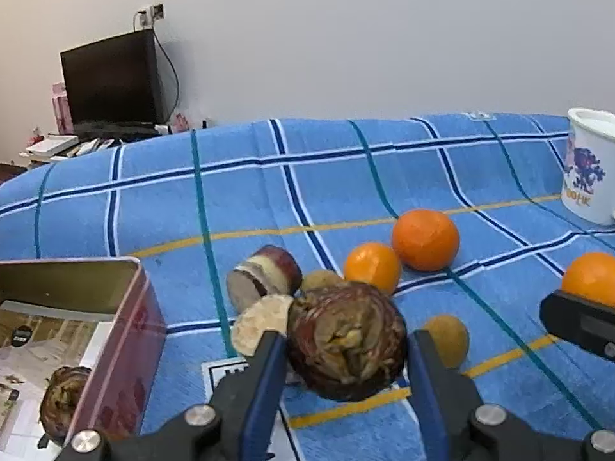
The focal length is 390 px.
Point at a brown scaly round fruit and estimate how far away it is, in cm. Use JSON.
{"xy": [348, 332], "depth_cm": 11.2}
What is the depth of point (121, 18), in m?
1.453
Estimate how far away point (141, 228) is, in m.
0.273
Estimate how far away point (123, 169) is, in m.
0.304
